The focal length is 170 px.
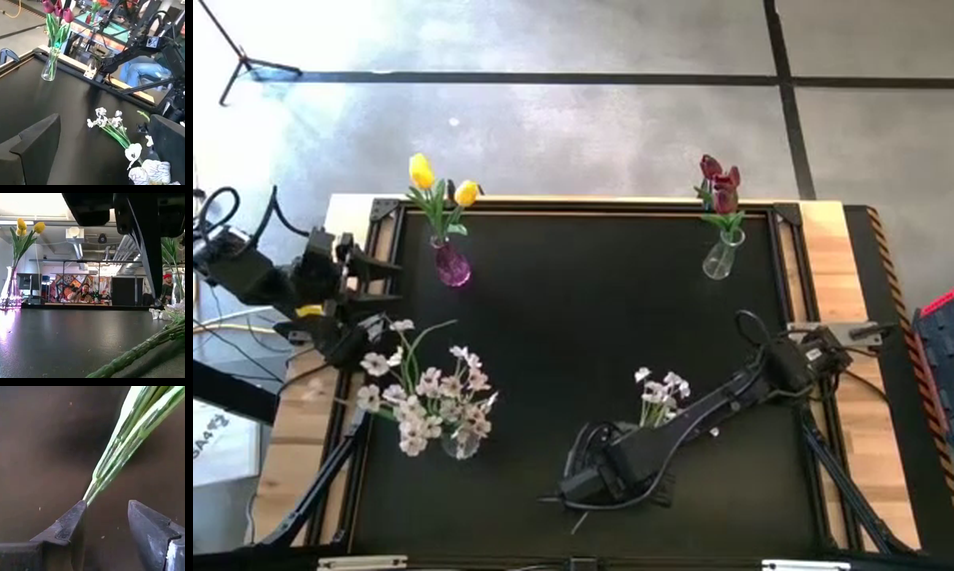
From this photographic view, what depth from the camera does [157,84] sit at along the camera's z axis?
0.813 m

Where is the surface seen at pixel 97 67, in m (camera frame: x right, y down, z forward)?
(0.025, -0.129, 0.865)

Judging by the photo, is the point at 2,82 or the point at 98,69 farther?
the point at 98,69

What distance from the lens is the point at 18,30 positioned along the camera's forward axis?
322.9cm

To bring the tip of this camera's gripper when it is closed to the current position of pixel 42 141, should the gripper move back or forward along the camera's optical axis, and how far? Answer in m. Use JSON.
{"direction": "back", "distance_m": 0.036}

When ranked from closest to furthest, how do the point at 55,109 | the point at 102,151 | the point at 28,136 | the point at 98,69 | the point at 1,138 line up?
the point at 28,136 < the point at 1,138 < the point at 102,151 < the point at 55,109 < the point at 98,69

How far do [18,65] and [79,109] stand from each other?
34.7cm

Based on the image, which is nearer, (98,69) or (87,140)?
(87,140)

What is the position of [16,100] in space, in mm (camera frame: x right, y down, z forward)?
(-263, 29, 570)

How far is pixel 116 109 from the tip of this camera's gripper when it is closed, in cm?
66.9

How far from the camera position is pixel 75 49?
2884 mm

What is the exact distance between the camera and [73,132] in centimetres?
55.3

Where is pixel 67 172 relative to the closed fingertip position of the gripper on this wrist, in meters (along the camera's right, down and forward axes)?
(-0.077, 0.193, 0.327)

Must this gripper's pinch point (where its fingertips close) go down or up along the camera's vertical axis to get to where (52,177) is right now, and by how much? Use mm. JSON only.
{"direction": "down", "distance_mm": 193}

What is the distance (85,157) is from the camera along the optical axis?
49.4 centimetres

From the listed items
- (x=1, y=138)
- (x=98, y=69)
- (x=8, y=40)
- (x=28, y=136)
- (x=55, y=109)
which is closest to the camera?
(x=28, y=136)

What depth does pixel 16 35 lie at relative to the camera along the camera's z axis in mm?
3047

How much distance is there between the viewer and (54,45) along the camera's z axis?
65.5 cm

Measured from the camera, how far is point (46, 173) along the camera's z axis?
82 millimetres

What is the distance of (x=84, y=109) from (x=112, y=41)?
130.6 centimetres

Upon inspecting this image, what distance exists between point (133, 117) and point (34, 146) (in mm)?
733

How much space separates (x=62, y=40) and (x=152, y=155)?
1.645ft

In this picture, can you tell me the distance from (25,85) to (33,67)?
158 millimetres

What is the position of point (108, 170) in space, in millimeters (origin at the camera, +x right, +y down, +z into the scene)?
(46, 231, 490)

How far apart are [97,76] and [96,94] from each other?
11.7 cm

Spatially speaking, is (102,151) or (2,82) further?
(2,82)

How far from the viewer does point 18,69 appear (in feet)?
2.370
